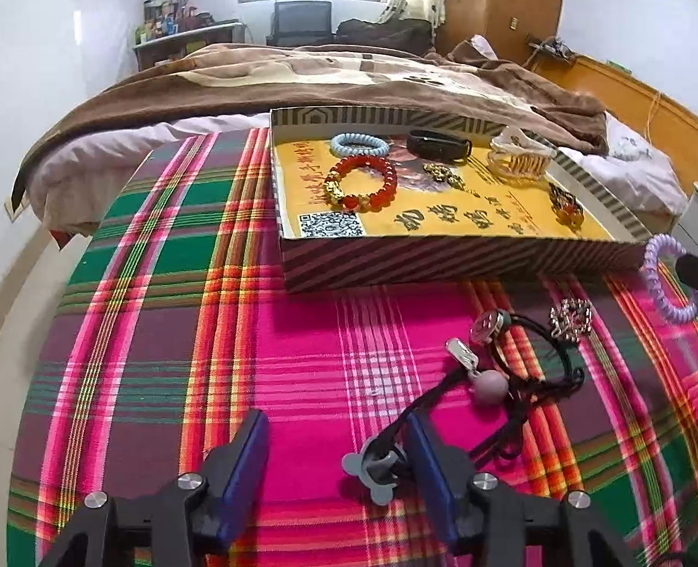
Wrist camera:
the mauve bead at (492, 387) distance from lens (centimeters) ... 12.6
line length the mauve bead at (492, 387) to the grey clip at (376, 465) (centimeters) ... 6.0
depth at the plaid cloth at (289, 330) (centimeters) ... 15.2
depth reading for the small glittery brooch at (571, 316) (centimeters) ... 17.1
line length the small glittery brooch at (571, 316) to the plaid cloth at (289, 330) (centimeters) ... 16.5
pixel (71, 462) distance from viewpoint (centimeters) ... 9.0
